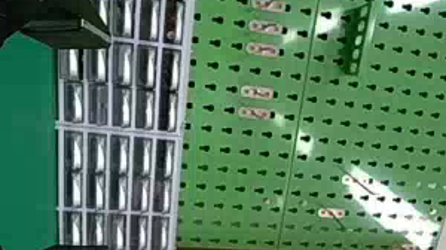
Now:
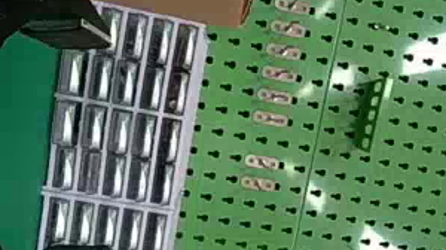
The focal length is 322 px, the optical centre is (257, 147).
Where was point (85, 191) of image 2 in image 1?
[96, 123]
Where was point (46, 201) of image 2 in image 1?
[61, 135]
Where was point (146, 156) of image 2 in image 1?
[150, 87]
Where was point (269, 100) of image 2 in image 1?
[261, 31]
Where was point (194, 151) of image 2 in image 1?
[191, 85]
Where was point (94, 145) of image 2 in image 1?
[100, 77]
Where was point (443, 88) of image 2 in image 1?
[426, 11]
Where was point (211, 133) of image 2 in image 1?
[207, 66]
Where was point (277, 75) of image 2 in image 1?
[266, 5]
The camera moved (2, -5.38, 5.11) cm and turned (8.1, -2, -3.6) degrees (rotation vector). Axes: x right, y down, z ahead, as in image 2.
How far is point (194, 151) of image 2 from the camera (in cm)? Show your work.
Match in image 1: (191, 85)
Lens distortion: small
With the camera's turn undone = (191, 85) rotated by (-8.1, 2, 3.6) degrees = (206, 128)
Disparity in y = 128 - 151 = -23 px
Pixels from centre = 128 - 147 = -19 px
Depth = (focal length * move down - pixels from centre * move ahead) / disparity = (322 * (-5.38) - (-19) * 5.11) / (-23) = (-1732.36 - (-97.09)) / (-23) = -1635.27 / (-23) = 71.1 cm
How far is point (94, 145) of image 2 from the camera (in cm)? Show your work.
Match in image 1: (100, 77)
Lens distortion: small
With the camera's turn undone = (100, 77) rotated by (-8.1, 2, 3.6) degrees = (120, 115)
Disparity in y = 115 - 145 = -30 px
Pixels from centre = 115 - 147 = -32 px
Depth = (focal length * move down - pixels from centre * move ahead) / disparity = (322 * (-5.38) - (-32) * 5.11) / (-30) = (-1732.36 - (-163.52)) / (-30) = -1568.84 / (-30) = 52.3 cm
